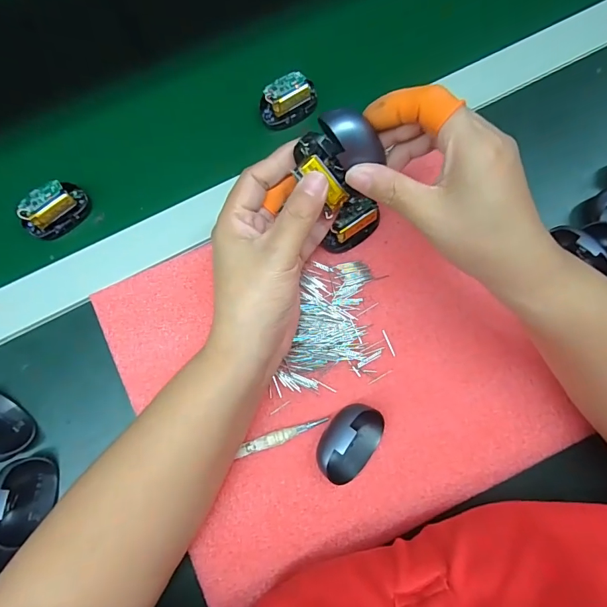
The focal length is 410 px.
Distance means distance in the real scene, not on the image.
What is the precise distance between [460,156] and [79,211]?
0.301 m

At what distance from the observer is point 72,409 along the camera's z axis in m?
0.329

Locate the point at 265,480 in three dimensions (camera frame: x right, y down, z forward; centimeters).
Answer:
(-2.8, 13.2, 30.6)

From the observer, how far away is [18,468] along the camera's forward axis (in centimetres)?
29.8

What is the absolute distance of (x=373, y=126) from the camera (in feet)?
0.829

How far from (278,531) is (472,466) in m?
0.152

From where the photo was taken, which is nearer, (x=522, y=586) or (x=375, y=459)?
(x=522, y=586)

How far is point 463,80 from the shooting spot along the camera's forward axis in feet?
1.358

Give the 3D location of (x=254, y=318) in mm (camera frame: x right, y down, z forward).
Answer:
(-29, 9, 243)

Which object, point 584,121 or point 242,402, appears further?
point 584,121

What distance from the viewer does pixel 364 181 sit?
247 millimetres

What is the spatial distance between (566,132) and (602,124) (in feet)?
0.108

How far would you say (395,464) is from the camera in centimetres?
30.9

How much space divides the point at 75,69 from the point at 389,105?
0.474m

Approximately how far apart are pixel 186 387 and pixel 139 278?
4.92 inches

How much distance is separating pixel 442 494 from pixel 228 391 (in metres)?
0.185

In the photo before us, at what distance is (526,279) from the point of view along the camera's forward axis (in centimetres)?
23.1

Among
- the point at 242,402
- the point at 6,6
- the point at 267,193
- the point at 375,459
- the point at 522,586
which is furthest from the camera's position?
the point at 6,6

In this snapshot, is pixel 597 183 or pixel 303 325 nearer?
pixel 303 325

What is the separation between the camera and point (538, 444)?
316 mm

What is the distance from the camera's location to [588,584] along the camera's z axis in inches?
6.93

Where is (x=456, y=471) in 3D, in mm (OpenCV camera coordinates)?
(115, 126, 309)

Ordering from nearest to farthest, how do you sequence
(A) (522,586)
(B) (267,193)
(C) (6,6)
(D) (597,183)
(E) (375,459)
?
(A) (522,586), (B) (267,193), (E) (375,459), (D) (597,183), (C) (6,6)
